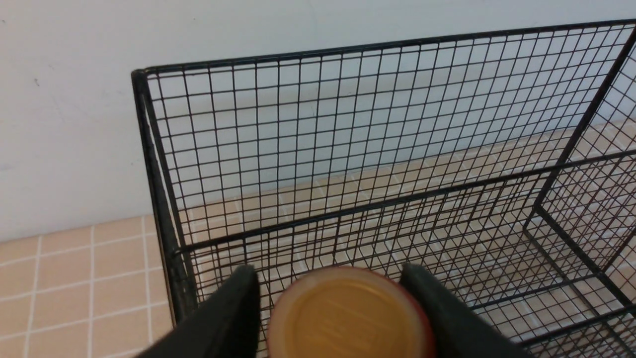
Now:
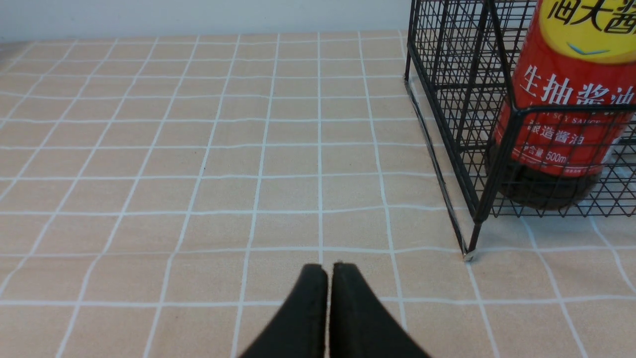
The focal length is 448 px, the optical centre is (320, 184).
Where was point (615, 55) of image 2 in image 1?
out of view
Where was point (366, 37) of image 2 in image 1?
[153, 228]
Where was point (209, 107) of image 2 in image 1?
out of view
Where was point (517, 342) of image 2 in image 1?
out of view
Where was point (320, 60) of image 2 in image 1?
[88, 292]
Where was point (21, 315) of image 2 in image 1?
out of view
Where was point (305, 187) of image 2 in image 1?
out of view
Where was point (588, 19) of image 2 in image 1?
out of view
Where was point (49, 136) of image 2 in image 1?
out of view
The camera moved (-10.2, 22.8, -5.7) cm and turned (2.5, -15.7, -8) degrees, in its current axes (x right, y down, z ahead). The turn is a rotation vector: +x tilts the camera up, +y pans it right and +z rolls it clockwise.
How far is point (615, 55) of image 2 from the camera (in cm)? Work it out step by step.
In image 1: out of view, so can't triangulate
Estimated depth ≈ 19.0 cm
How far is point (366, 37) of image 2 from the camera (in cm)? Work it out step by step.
In image 1: (153, 228)
Lens distortion: small
Corrected for the turn = (153, 228) rotated by (-2.5, 15.7, 8) degrees = (277, 230)
Shift in y = 230 - 37 = 193 px
Pixels from centre = 230 - 184 = 46 px
Depth = (focal length * move down - pixels from centre * move ahead) / shift = (448 * 22.8 - 46 * (-5.7)) / 193 = (10214.4 - (-262.2)) / 193 = 10476.6 / 193 = 54.3 cm
